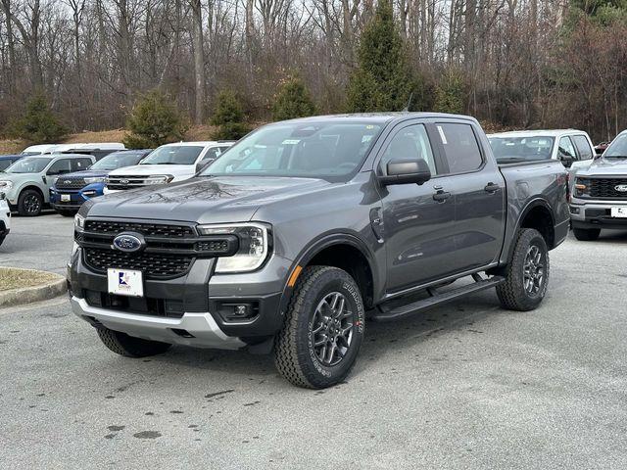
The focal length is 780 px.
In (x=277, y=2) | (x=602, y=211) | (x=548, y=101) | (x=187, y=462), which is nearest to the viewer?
(x=187, y=462)

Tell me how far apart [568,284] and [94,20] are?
50.5 meters

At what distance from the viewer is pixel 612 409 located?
4.79 metres

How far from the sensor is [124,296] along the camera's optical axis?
511 cm

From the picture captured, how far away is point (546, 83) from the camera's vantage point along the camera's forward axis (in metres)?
32.5

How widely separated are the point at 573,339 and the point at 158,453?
3.81m

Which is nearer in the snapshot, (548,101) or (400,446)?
(400,446)

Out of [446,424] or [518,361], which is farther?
[518,361]

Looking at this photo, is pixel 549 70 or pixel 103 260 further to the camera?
pixel 549 70

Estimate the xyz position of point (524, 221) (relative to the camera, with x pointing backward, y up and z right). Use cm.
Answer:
(-807, 14, 217)

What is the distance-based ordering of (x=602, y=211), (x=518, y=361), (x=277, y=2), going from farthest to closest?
1. (x=277, y=2)
2. (x=602, y=211)
3. (x=518, y=361)

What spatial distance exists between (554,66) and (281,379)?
29.2 m

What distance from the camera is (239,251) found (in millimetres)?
4820

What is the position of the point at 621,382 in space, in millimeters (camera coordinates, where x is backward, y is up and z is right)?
(-5332, -1002, 2094)

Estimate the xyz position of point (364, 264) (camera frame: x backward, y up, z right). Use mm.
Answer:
(-5656, -215, 371)

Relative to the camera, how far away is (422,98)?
112 ft

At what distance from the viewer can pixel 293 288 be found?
5.00m

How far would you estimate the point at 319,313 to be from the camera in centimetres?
519

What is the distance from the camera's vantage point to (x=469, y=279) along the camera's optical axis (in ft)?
30.6

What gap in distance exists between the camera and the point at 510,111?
3344 centimetres

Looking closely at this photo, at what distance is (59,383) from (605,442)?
11.7 ft

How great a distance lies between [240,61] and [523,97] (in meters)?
19.2

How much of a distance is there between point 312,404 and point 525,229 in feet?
11.7
